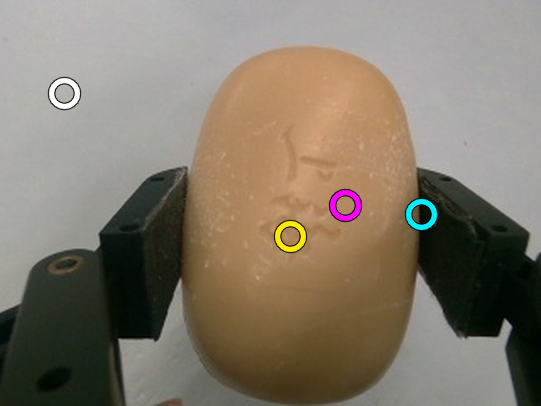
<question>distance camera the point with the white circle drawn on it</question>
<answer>186 mm</answer>
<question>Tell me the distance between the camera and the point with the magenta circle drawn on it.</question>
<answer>80 mm</answer>
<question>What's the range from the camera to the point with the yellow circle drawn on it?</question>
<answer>78 mm</answer>
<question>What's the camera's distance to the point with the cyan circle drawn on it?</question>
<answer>98 mm</answer>
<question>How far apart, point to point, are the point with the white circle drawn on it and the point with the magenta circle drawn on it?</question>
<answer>169 mm</answer>
